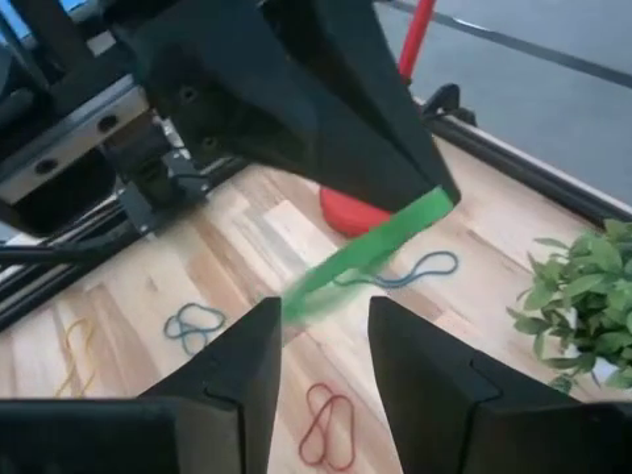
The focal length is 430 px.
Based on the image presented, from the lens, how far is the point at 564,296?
0.329 meters

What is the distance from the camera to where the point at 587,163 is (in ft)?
5.346

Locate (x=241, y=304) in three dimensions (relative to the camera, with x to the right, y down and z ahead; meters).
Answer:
(-0.093, 0.084, 0.527)

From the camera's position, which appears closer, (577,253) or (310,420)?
(577,253)

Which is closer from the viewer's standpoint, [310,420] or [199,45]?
[199,45]

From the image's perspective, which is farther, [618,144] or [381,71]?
[618,144]

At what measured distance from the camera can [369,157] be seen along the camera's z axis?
0.107 metres

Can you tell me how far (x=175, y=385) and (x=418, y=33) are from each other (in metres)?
0.515

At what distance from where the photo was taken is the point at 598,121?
1.739 m

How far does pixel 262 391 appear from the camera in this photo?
0.074m

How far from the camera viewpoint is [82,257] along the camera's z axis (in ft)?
1.941

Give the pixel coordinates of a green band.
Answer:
[370, 250]

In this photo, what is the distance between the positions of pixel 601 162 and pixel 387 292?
4.955 ft

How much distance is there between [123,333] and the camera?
0.533 meters

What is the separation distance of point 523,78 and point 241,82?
2.210m

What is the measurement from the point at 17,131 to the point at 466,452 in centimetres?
11.9

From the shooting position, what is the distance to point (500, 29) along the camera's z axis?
2230 millimetres

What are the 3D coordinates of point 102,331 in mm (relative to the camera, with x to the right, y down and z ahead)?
(-283, 124, 542)
